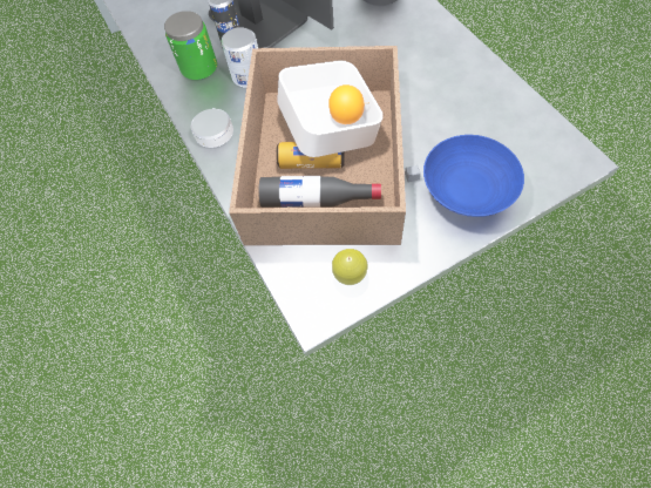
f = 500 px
deeper of the bowl near column 473, row 175 and point column 156, row 83: point column 156, row 83
measured depth of the can near column 303, row 161: 39 inches
nearer of the bin near column 316, row 110 and point column 623, row 433: the bin near column 316, row 110
